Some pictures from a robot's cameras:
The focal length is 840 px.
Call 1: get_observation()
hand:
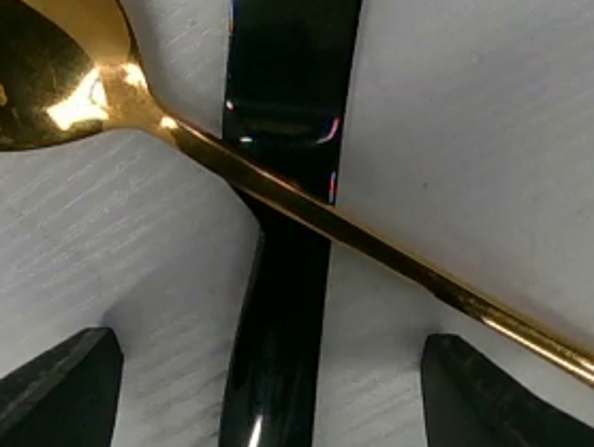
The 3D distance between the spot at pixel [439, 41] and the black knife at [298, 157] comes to 3 cm.
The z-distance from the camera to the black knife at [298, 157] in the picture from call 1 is 13 cm.
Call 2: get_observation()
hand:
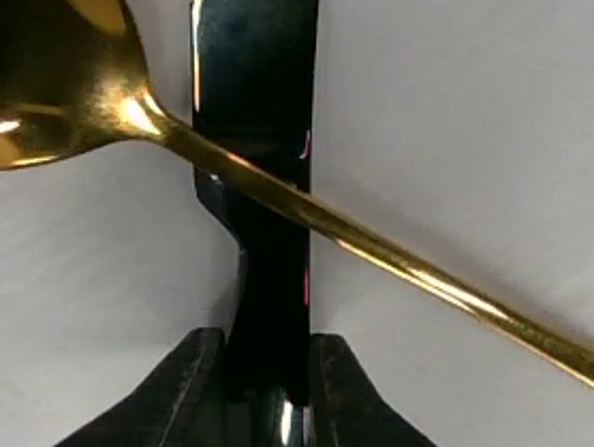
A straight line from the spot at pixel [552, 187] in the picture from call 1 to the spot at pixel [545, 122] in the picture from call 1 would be 1 cm long.
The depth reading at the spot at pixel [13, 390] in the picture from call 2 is 15 cm.
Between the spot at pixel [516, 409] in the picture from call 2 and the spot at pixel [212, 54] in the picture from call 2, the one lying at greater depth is the spot at pixel [516, 409] in the picture from call 2.
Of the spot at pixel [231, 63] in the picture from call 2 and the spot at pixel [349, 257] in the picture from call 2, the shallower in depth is the spot at pixel [231, 63] in the picture from call 2.
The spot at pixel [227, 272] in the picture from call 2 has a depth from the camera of 14 cm.
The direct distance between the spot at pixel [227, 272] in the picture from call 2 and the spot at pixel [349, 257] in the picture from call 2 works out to 2 cm.
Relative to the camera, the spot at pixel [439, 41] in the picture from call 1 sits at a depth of 13 cm.
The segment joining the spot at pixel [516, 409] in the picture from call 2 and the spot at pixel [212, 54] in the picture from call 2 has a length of 9 cm.
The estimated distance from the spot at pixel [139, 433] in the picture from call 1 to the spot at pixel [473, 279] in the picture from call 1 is 7 cm.
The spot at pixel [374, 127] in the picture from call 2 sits 14 cm from the camera.
